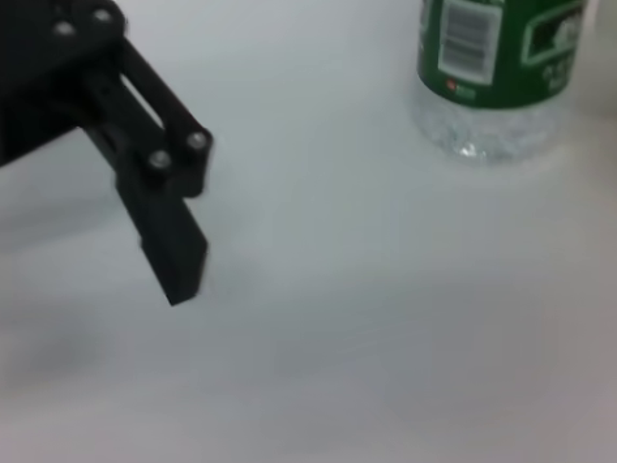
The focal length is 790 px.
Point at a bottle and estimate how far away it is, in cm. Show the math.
Pixel: (508, 22)
Edges: (421, 11), (582, 23)
Apparent span = √((582 - 421)² + (23 - 11)²) = 161 px
Physical span ≈ 5.6 cm
Distance = focal length · physical span / apparent span = 790 · 5.6 / 161 = 27.5 cm
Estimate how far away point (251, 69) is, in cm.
37.5
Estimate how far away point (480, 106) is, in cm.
29.5
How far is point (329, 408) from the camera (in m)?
0.239
